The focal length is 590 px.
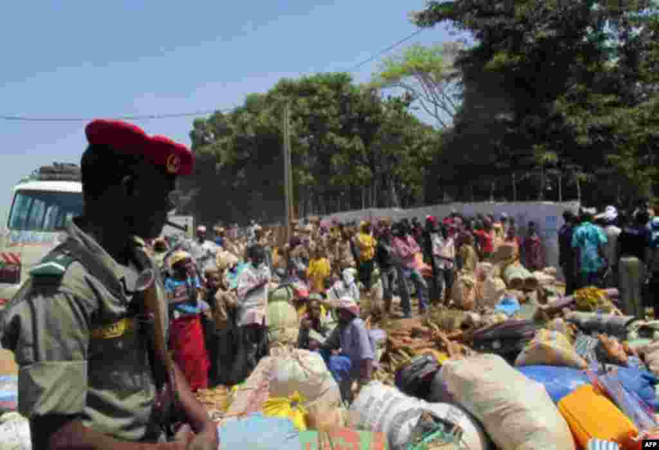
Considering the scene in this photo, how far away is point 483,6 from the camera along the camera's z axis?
16719 mm

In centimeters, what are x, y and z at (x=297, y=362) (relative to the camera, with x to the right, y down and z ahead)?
(-24, 105, 449)

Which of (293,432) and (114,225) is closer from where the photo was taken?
(114,225)

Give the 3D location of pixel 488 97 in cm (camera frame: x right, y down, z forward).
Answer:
(465, -373, 1720)

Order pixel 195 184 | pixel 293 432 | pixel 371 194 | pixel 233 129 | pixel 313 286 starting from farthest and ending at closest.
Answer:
1. pixel 195 184
2. pixel 233 129
3. pixel 371 194
4. pixel 313 286
5. pixel 293 432

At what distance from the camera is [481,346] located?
564 cm

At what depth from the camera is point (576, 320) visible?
6.12 meters

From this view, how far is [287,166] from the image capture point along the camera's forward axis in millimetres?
16531

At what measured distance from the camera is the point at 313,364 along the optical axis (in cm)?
448

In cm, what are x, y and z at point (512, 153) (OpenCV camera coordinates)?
(496, -194, 1597)

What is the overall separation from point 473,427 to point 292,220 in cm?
1183

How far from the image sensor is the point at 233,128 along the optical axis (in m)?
30.7

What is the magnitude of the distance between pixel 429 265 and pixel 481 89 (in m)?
8.91

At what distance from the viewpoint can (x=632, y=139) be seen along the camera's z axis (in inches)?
585

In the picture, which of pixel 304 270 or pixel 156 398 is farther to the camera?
pixel 304 270

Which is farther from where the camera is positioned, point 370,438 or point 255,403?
point 255,403

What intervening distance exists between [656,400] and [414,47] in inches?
1131

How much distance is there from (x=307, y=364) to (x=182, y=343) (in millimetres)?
2062

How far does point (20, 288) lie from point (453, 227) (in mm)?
10467

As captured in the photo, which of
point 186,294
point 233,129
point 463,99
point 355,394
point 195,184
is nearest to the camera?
point 355,394

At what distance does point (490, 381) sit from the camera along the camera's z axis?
12.5 feet

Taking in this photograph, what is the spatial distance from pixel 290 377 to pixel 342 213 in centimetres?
1858

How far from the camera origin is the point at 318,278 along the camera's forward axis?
28.4 ft
